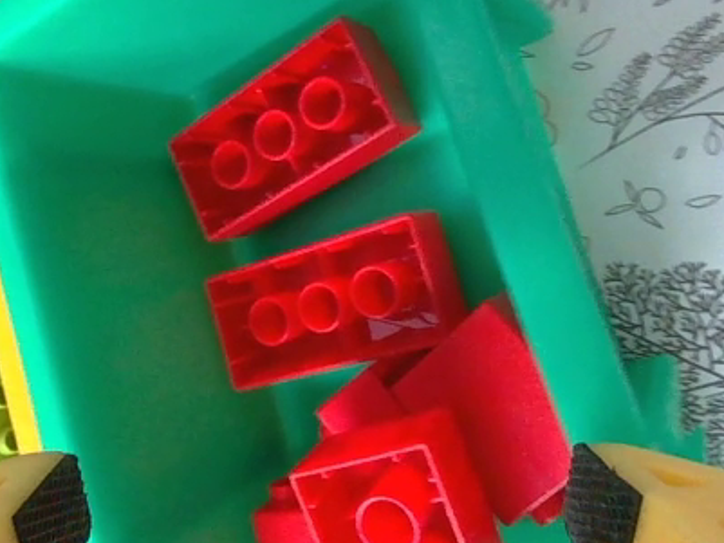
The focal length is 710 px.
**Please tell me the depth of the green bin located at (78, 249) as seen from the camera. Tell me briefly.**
Looking through the camera, the green bin located at (78, 249) is about 161 millimetres away.

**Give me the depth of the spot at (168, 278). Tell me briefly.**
The distance from the camera to the spot at (168, 278) is 185 millimetres.

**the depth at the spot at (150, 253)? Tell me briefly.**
From where the picture was taken, the spot at (150, 253) is about 181 millimetres away.

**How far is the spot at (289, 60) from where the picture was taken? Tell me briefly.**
The range from the camera to the spot at (289, 60) is 175 millimetres.

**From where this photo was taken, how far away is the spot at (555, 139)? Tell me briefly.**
From the viewpoint of this photo, the spot at (555, 139) is 175 millimetres away.

